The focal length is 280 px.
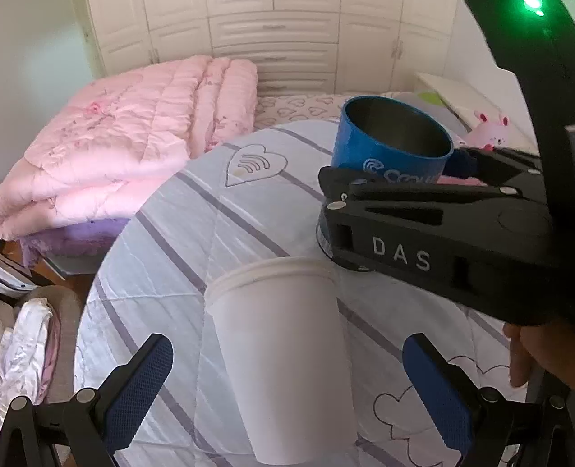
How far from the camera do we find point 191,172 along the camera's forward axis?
0.269 meters

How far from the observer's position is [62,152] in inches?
23.49

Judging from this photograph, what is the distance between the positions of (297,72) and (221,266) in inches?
69.44

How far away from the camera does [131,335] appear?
0.162 m

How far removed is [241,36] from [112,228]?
54.89 inches

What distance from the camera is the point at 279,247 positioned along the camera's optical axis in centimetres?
21.0

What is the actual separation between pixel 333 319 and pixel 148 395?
8.9 cm

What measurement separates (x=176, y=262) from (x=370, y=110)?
175 millimetres

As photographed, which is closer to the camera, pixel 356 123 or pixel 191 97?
pixel 356 123

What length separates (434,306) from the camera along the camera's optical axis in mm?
178

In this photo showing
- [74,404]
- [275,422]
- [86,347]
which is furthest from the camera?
[86,347]

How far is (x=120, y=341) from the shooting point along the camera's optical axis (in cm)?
15.8

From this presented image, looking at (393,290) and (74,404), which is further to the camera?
(393,290)

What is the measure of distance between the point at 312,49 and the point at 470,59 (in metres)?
1.003

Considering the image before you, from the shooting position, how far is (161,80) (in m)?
0.905

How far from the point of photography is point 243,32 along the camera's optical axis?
1.358 metres

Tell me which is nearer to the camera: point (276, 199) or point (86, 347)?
point (86, 347)

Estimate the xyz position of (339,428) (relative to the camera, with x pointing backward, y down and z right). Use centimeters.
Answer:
(-9.8, 8.5, 2.3)

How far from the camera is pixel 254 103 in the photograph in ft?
3.139

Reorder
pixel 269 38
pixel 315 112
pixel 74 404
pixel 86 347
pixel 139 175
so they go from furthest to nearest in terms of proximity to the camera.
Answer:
1. pixel 269 38
2. pixel 315 112
3. pixel 139 175
4. pixel 86 347
5. pixel 74 404

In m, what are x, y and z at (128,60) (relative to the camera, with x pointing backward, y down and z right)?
(-1.370, -1.187, -1.047)

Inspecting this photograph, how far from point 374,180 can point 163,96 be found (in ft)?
3.061

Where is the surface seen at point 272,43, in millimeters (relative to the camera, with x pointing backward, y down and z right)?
(-1434, -1183, -89)
